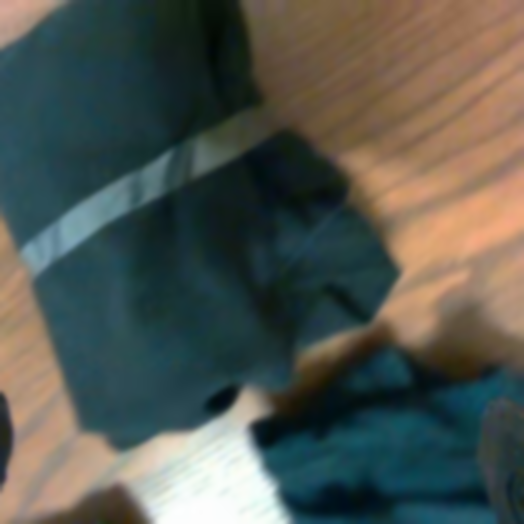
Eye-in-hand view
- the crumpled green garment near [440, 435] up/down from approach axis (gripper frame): Down by 65 mm
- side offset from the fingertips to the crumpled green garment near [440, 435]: Right by 75 mm
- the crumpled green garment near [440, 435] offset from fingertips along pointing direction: 65 mm
